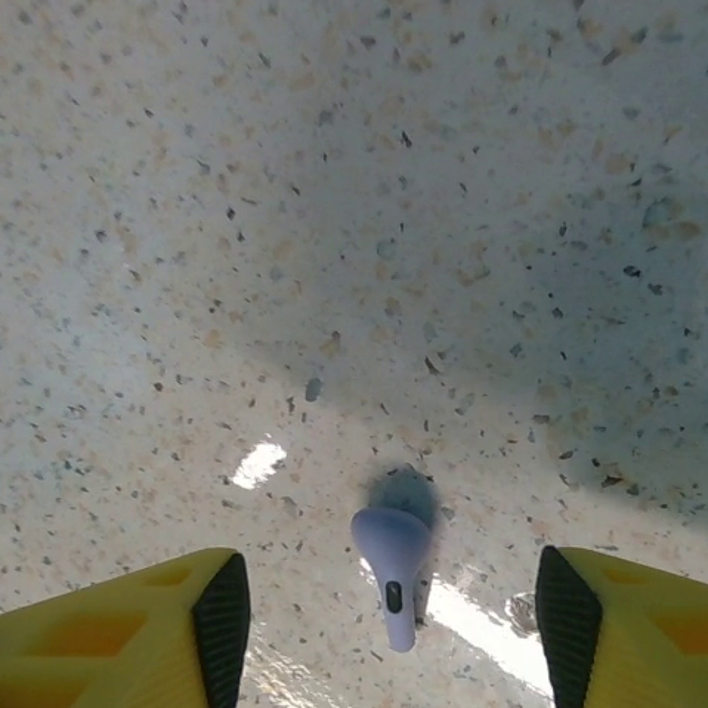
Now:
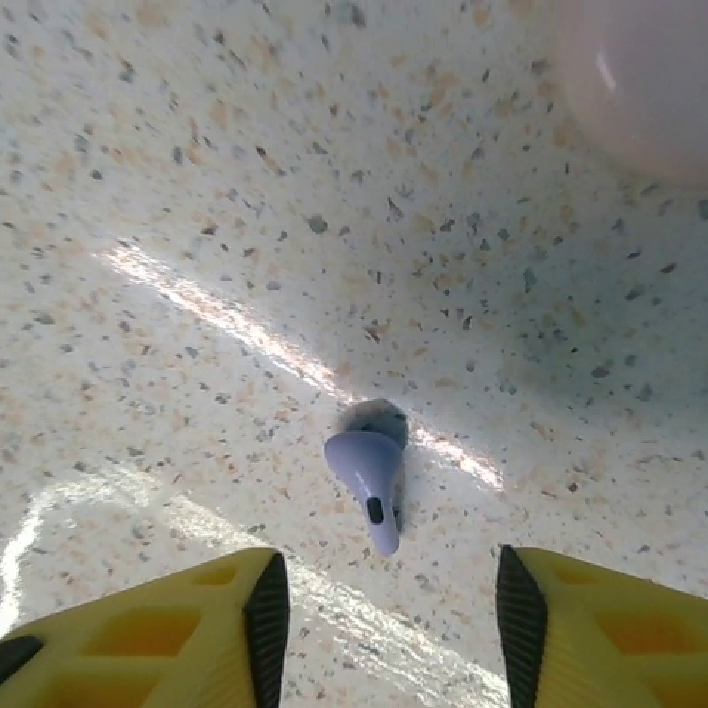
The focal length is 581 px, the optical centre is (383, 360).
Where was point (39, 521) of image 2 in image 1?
out of view
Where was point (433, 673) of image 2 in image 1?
out of view
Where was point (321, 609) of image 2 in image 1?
out of view
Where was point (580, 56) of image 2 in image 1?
out of view
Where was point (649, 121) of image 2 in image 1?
out of view
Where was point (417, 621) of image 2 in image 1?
out of view
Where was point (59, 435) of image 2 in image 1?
out of view
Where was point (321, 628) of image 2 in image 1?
out of view
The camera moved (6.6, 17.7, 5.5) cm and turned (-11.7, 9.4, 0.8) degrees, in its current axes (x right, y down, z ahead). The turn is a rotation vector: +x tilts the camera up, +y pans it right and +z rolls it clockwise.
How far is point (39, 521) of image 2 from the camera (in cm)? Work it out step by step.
Same point in image 1: out of view, so can't triangulate
Depth by eye ≈ 15.7 cm
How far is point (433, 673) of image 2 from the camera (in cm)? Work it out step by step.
Same point in image 1: out of view, so can't triangulate
Depth by eye ≈ 15.1 cm
